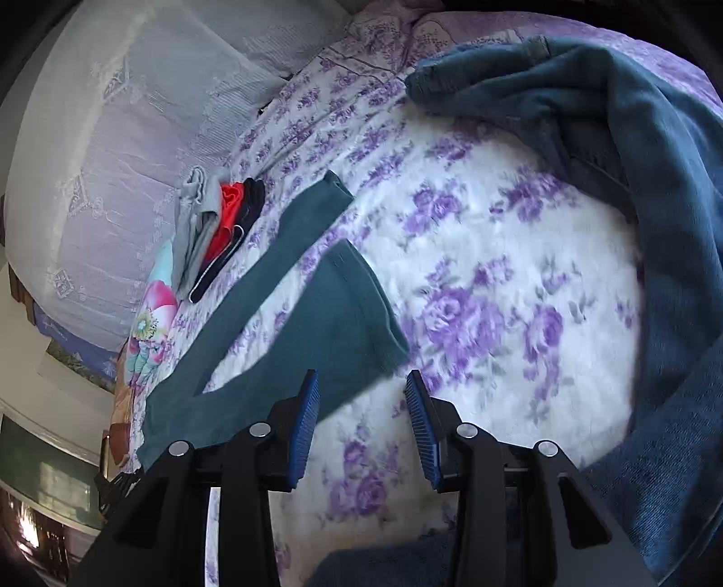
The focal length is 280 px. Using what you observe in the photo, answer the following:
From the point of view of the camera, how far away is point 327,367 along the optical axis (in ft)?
0.567

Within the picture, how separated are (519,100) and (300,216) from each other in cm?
25.3

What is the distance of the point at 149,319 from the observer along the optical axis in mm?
569

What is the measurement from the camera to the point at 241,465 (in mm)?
60

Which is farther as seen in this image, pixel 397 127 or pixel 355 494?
pixel 397 127

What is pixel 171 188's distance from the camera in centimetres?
66.9

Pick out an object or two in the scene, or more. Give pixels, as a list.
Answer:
- rumpled blue denim garment (655,181)

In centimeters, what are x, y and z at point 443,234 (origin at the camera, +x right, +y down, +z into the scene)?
(4.9, -4.5, 16.0)

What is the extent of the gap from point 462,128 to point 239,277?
0.351 meters

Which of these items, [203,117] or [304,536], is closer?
[304,536]

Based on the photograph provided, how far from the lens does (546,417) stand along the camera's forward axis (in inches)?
3.12

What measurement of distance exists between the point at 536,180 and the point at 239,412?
0.289 metres

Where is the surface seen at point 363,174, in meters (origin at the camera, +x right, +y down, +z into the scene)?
(0.001, -0.141, 0.271)

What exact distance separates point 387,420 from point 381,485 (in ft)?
0.107

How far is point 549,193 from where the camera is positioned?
11.8 cm

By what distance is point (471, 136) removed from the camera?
183 mm

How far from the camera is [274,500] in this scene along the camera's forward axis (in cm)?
15.0

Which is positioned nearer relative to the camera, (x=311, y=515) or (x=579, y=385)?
(x=579, y=385)
